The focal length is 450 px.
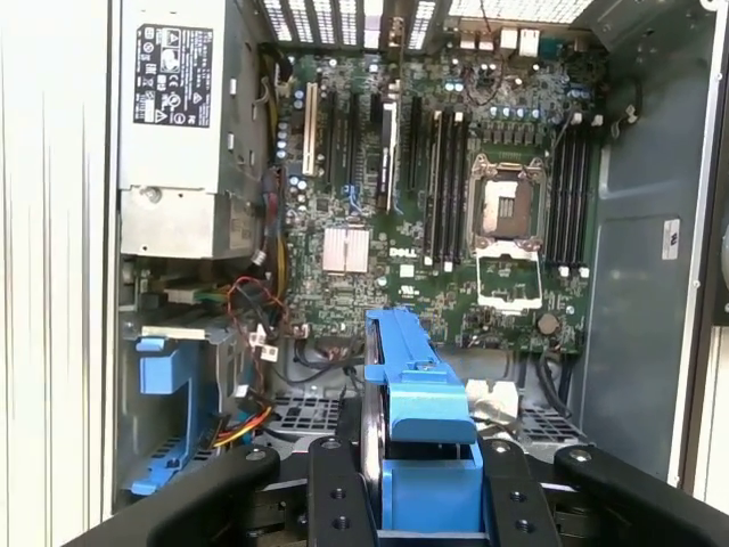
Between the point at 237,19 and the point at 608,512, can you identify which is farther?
the point at 237,19

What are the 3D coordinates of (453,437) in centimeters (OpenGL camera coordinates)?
(2.0, -3.5, -10.1)

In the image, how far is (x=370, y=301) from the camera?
46.8 centimetres

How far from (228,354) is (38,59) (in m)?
0.240

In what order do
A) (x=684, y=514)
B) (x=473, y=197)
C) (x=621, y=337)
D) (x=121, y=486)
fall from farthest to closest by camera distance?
(x=473, y=197) > (x=621, y=337) > (x=121, y=486) > (x=684, y=514)

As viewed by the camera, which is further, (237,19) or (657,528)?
(237,19)

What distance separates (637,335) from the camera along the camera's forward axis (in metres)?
0.386

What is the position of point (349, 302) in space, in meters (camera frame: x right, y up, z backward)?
(-0.015, -0.023, -0.469)

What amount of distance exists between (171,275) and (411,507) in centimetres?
32.4

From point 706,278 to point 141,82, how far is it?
0.419 m

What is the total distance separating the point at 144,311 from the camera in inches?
13.17

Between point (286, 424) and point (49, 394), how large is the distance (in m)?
0.186

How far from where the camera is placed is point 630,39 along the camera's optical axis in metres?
0.383

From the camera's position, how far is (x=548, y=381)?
487 millimetres

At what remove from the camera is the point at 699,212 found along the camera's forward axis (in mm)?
321

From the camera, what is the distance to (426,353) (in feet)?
0.428

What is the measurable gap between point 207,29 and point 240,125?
0.239 ft

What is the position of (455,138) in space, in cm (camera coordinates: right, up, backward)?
(9.1, 14.2, -45.2)

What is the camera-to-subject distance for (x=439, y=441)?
0.331 ft

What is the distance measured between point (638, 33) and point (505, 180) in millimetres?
160

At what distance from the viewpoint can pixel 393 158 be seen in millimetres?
385

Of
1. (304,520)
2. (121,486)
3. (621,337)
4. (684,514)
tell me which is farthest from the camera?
(621,337)

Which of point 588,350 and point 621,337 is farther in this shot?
point 588,350
